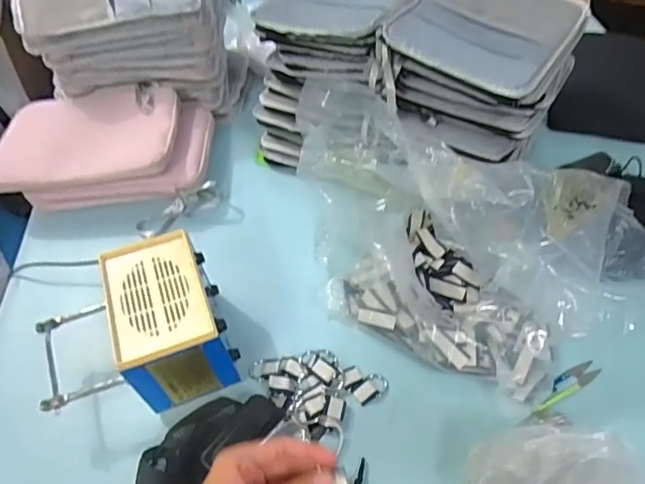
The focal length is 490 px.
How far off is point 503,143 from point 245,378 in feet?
1.652

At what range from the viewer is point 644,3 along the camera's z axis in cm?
155.0

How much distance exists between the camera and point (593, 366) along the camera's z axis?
1.955 feet

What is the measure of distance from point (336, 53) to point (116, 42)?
15.75 inches

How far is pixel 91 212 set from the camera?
0.888 meters

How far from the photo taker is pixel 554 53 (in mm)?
697

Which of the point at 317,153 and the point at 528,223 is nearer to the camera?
the point at 528,223

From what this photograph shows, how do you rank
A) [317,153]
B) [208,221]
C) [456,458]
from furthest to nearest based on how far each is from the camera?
1. [208,221]
2. [317,153]
3. [456,458]

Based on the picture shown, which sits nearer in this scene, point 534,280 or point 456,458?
point 456,458

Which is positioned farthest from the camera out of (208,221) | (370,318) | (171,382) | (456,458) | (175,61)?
(175,61)

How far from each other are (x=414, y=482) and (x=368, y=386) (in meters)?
0.133

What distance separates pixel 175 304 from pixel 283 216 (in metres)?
0.309

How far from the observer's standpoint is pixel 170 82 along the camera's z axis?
38.94 inches

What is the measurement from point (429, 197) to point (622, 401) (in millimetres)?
361

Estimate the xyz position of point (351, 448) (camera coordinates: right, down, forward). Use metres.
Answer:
(0.035, 0.250, 0.563)

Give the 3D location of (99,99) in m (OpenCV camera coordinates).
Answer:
(-0.382, -0.239, 0.969)

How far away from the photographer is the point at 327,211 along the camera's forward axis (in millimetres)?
837

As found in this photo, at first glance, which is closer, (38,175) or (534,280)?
(534,280)

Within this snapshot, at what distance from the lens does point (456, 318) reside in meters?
0.604

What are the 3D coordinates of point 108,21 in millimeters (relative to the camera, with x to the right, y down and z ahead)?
(-339, -350, 920)

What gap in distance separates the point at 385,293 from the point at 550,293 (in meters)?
0.214

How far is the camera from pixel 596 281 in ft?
1.934

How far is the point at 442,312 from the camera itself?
65.3 cm
